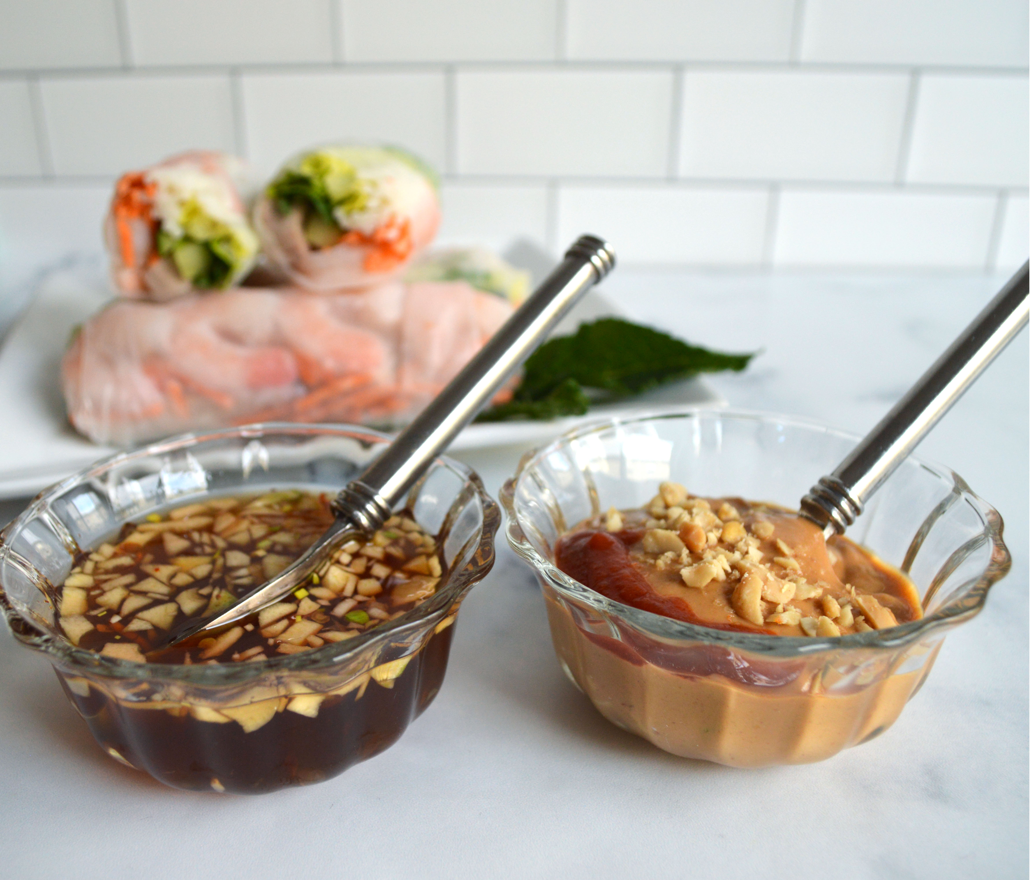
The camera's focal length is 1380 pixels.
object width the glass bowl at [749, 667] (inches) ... 3.9
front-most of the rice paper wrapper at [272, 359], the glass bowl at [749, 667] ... glass bowl
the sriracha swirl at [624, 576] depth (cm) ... 29.8
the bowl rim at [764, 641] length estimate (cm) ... 9.8
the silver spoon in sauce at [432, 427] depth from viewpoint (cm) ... 32.1
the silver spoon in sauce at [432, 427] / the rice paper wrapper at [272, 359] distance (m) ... 0.144
